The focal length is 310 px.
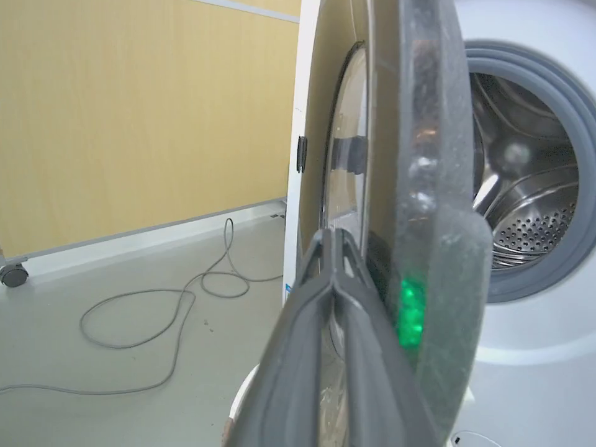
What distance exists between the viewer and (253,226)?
1316mm

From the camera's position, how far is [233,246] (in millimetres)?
1164

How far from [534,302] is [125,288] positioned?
38.33 inches

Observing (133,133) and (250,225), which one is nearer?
(133,133)

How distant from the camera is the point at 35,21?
2.331 ft

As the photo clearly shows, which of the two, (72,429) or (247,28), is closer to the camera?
(72,429)

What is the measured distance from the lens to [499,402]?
0.396 m

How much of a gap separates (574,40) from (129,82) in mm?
981

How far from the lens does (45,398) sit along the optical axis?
0.610 m

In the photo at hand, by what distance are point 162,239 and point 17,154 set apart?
18.13 inches

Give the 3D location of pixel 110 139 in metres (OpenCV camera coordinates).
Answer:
(-0.532, -0.239, 0.910)

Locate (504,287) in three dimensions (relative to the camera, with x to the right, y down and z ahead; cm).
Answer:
(26.6, 8.3, 36.8)

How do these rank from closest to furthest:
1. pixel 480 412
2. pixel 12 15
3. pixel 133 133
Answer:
pixel 480 412 < pixel 12 15 < pixel 133 133

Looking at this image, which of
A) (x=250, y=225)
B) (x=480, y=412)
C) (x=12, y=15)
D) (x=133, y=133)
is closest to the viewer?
(x=480, y=412)

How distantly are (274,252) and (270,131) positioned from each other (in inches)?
18.80

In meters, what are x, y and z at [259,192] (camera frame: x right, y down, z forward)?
(-0.159, -0.132, 1.305)

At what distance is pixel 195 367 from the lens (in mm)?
692

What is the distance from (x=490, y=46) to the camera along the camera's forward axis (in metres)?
0.313

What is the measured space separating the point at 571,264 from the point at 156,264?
3.449ft

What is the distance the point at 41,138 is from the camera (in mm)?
814

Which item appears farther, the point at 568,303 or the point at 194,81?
the point at 194,81

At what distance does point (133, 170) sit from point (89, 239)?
24.9 cm

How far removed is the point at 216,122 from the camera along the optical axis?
1.072 m
